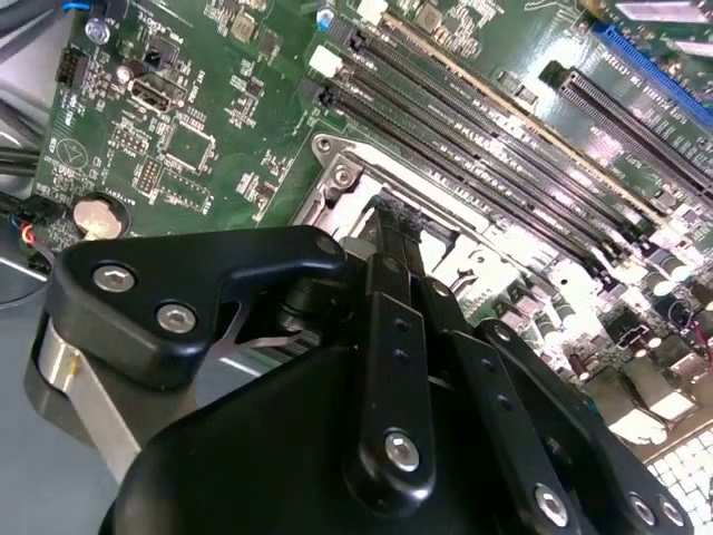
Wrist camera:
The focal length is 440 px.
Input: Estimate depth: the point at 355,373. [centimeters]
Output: 7.9 centimeters
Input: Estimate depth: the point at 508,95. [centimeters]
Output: 16.1 centimeters
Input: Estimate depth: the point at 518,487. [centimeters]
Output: 6.5 centimeters
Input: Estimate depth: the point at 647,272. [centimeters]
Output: 18.1 centimeters
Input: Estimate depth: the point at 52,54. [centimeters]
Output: 17.1 centimeters
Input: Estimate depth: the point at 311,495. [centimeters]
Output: 5.8 centimeters
